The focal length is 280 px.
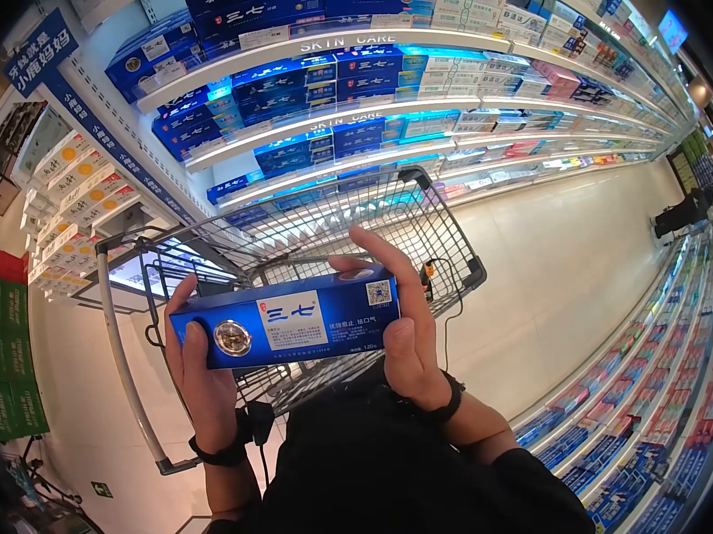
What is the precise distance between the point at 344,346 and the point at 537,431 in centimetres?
145.6

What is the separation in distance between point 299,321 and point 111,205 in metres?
0.62

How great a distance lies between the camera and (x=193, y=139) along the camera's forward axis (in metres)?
0.52

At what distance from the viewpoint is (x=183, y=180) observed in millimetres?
579

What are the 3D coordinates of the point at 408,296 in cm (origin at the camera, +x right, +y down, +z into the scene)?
(3.6, 2.0, 18.7)

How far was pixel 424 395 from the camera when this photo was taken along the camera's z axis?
216 mm

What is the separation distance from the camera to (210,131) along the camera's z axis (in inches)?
20.72

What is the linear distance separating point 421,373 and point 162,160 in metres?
0.64

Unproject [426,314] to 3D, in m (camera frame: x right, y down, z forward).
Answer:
(0.050, 0.034, 0.192)

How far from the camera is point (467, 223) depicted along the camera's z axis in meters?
1.59

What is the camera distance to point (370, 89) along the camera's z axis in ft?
1.90

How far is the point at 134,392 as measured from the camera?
1.126 feet

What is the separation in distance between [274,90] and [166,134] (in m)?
0.27

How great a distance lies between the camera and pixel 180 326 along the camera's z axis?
189mm

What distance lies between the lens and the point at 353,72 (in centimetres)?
51.0

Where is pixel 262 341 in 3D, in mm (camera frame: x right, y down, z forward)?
(-71, 56, 193)

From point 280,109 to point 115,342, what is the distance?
617mm

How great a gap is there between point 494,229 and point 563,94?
951mm
